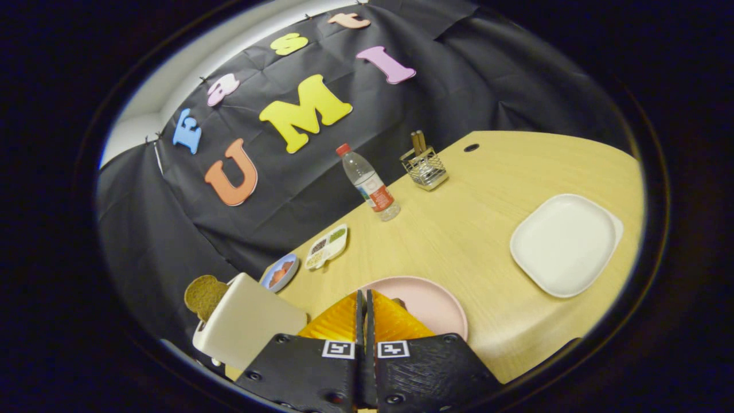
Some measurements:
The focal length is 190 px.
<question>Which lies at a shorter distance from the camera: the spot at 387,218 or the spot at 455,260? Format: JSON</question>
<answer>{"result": "spot at 455,260"}</answer>
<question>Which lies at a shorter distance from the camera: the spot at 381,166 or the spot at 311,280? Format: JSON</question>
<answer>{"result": "spot at 311,280"}</answer>
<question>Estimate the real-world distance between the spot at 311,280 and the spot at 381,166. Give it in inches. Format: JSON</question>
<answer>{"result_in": 24}</answer>
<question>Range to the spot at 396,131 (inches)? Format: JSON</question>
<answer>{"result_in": 30}</answer>
